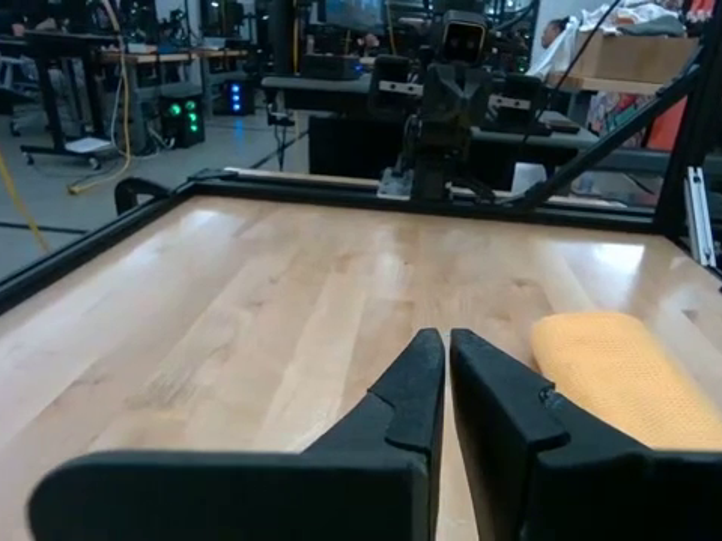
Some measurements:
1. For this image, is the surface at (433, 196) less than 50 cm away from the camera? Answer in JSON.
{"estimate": false}
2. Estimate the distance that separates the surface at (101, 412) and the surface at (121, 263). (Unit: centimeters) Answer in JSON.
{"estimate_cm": 25.0}
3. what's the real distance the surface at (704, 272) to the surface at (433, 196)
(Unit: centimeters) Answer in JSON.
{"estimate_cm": 38.0}
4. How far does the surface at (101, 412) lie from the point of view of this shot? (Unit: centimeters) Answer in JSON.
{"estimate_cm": 32.9}
